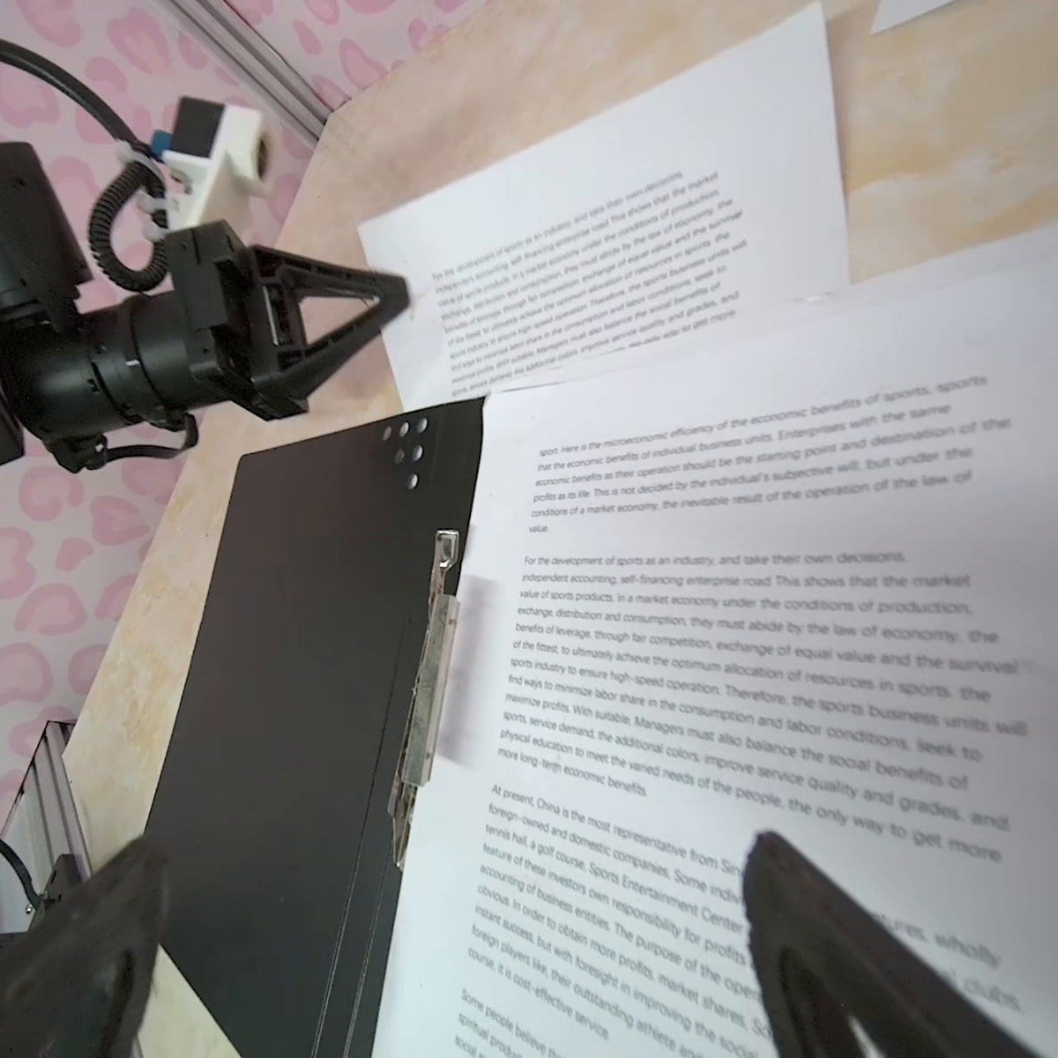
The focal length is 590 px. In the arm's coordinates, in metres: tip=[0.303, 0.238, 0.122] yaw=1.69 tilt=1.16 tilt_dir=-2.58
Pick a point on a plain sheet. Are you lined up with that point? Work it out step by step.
Plain sheet: pixel (607, 210)
Spot straight below the gripper: (722, 872)
Error right in the image ≈ 0.013 m (measured parallel to the ground, though from here the point appears left of the landing spot)
Error up in the image ≈ 0.240 m
Image right, in the arm's axes = (cos(yaw), sin(yaw)) = (cos(1.69), sin(1.69)) = (-0.119, 0.993)
Image up, in the arm's axes = (-sin(yaw), cos(yaw)) = (-0.993, -0.119)
Move = error right · image right + error up · image up = 0.013 · (-0.119, 0.993) + 0.240 · (-0.993, -0.119) = (-0.240, -0.016) m
Target = tip + move = (0.303, 0.238) + (-0.240, -0.016) = (0.063, 0.222) m
Distance to move = √((-0.240)² + (-0.016)²) = 0.241 m
Lined up (within 0.02 m)? 0.241 ≥ 0.02, so no
